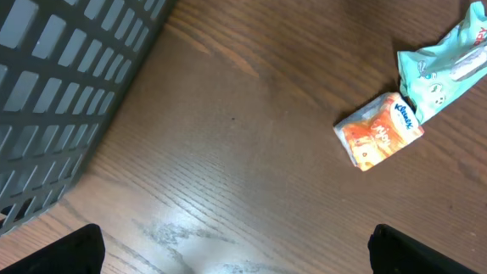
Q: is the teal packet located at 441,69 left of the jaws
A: no
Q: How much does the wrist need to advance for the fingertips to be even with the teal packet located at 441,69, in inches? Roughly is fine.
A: around 8 in
